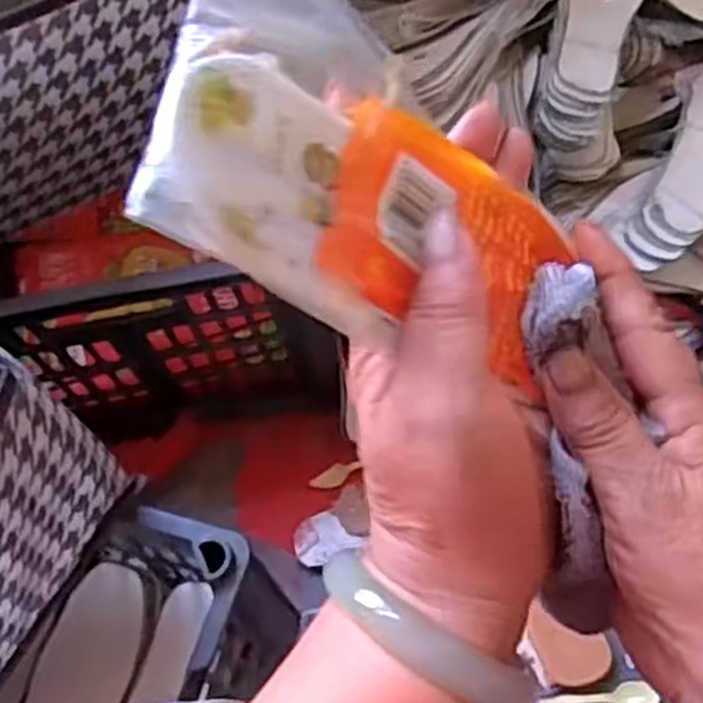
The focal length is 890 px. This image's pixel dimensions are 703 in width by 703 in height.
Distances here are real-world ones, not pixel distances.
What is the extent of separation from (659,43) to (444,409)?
79.3cm

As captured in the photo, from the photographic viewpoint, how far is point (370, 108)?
248 millimetres

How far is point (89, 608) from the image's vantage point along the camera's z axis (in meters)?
0.650

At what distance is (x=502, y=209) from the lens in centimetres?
28.3

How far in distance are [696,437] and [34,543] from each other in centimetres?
37.1

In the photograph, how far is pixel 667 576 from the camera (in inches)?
9.80

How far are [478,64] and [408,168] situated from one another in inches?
24.14

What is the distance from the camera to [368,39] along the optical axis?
256mm

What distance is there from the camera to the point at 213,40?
0.730 ft

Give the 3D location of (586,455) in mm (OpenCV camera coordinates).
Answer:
(71, 32, 266)

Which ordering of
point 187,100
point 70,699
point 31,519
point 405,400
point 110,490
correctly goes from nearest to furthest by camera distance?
1. point 187,100
2. point 405,400
3. point 31,519
4. point 110,490
5. point 70,699

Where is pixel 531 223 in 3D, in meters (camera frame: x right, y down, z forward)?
(0.060, -0.043, 0.292)

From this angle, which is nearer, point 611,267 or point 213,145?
point 213,145

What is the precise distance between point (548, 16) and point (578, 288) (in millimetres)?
677

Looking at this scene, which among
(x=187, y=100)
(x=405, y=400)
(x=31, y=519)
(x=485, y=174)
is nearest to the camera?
(x=187, y=100)

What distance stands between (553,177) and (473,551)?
0.642 m

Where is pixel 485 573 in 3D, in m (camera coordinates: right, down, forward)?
(0.038, 0.063, 0.250)

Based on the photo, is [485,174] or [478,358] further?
[485,174]

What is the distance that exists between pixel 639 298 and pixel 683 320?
566 mm

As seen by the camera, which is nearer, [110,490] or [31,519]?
[31,519]

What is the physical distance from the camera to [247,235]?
21.5 centimetres

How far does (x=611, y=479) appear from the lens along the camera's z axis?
261 mm

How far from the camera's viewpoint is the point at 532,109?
2.622ft
